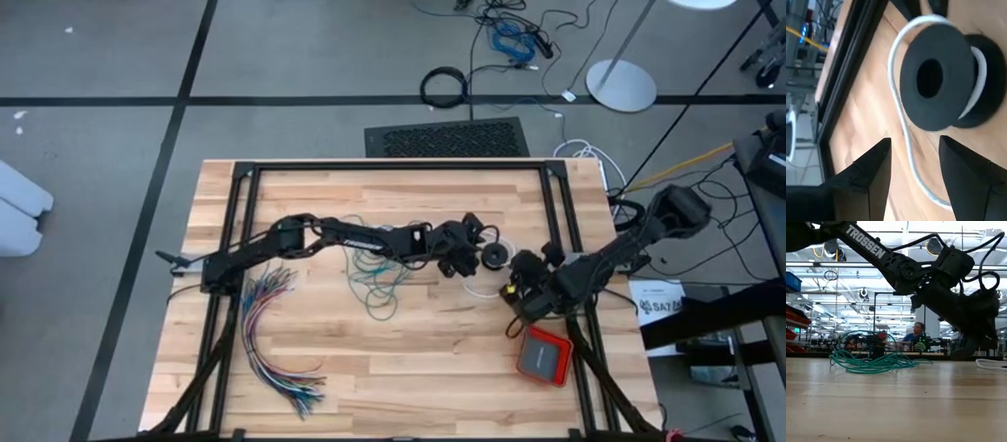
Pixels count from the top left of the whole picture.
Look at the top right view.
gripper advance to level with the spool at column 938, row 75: 4 centimeters
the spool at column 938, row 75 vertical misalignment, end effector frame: 3 centimeters up
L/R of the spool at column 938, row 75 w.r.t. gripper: right
